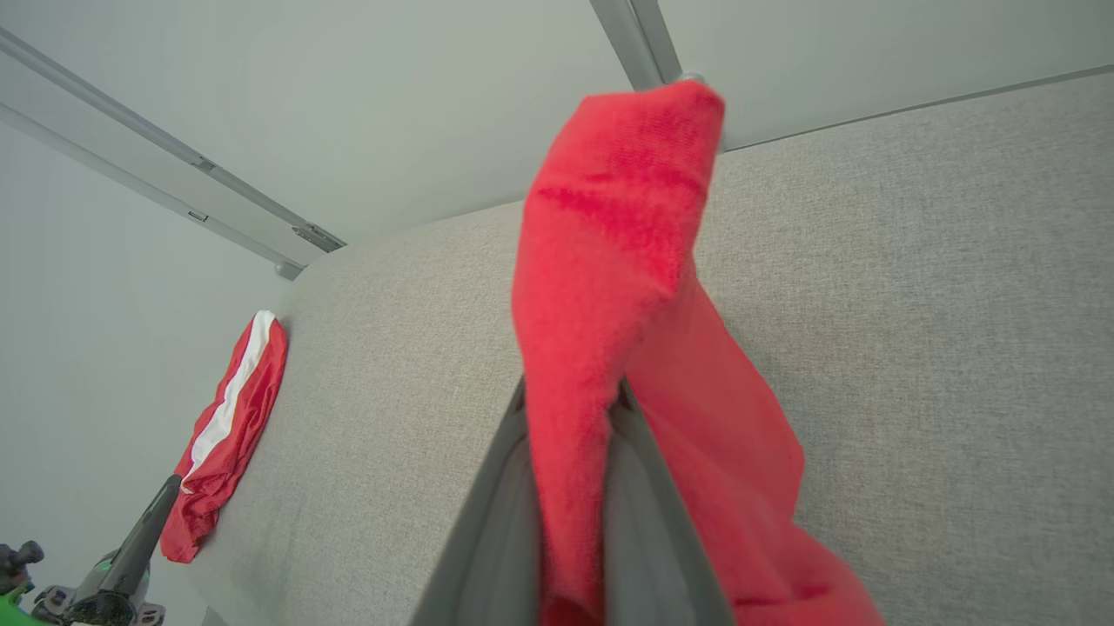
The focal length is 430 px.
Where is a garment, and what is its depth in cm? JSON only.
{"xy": [230, 424], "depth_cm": 54.6}
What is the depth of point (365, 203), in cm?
98.2
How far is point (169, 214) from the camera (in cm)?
88.5
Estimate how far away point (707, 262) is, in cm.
29.2
